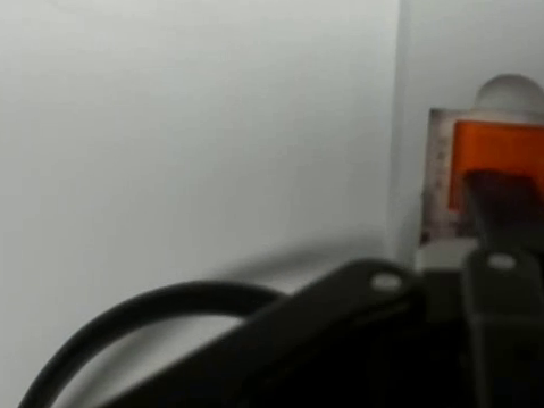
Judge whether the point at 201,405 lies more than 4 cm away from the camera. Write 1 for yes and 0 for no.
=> 1
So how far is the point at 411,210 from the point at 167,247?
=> 8.1 cm
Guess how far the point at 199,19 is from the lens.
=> 21.3 cm
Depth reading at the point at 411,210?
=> 17.4 cm
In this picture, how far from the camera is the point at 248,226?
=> 22.5 cm
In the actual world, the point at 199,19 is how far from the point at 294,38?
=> 2.5 cm
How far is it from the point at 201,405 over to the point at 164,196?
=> 13.5 cm
